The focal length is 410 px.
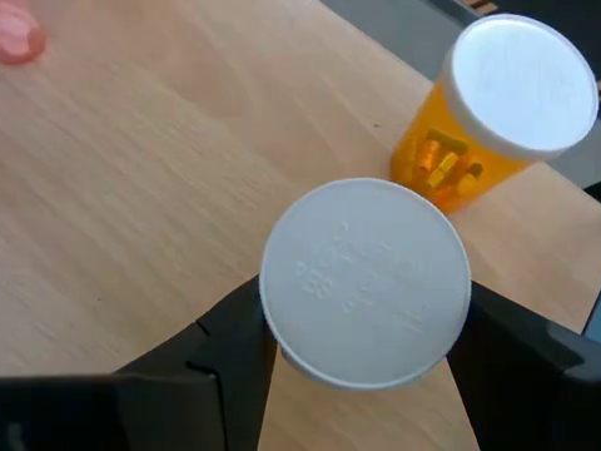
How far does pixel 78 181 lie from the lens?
157mm

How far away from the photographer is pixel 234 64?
17.7cm

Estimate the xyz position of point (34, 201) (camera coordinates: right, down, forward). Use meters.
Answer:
(-0.095, -0.009, 0.153)

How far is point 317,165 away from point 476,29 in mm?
78

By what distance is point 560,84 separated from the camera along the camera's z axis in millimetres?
106

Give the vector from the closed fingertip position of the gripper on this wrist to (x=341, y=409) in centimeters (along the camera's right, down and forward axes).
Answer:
(-0.4, 4.6, 3.5)

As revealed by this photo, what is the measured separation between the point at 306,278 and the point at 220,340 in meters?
0.02

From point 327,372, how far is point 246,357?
1.8 centimetres

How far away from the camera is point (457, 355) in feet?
0.30

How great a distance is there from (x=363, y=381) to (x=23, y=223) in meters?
0.13

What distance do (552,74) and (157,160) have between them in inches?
5.40

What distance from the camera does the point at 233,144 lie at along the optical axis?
0.547 feet

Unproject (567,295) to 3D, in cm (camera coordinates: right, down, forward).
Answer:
(11.1, 2.9, 16.1)

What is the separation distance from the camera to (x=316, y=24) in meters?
0.19

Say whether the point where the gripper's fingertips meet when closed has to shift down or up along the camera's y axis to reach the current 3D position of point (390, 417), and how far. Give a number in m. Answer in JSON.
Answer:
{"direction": "down", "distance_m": 0.050}

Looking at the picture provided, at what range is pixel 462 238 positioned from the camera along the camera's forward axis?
0.16 meters

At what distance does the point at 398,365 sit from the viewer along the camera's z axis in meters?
0.08

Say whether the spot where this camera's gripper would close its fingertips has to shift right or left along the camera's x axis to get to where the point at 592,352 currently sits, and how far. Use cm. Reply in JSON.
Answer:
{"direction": "right", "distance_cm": 2.9}

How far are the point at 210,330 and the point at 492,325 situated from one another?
0.173 feet

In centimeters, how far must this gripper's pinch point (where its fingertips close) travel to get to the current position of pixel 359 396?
5.6

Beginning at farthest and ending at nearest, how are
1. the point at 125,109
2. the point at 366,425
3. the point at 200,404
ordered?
the point at 125,109 → the point at 366,425 → the point at 200,404

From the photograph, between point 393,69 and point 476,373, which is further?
point 393,69

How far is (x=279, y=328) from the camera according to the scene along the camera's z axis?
0.08 meters

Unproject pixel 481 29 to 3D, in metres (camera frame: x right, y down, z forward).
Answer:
(0.050, -0.054, 0.109)

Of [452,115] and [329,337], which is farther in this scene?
[452,115]

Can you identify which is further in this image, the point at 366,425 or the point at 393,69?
the point at 393,69

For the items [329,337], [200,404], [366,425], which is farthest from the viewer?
[366,425]
